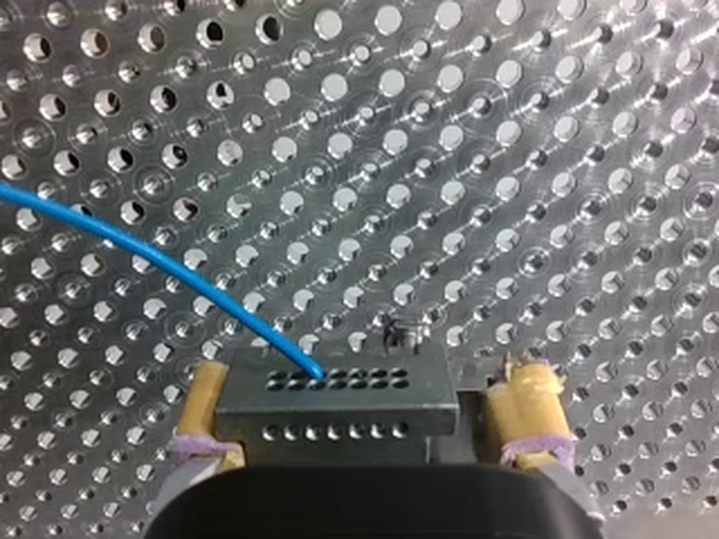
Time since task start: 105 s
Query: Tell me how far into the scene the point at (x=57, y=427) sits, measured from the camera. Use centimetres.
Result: 29.5
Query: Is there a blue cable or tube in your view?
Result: Yes, there is.
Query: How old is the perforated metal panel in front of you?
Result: I can't tell its age from the photo.
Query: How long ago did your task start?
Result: 105 s ago
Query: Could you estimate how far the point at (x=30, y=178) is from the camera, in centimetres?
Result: 25.3
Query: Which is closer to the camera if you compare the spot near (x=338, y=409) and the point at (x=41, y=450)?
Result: spot near (x=338, y=409)
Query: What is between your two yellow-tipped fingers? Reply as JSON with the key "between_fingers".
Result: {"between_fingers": "dark grey metal block with rows of holes"}
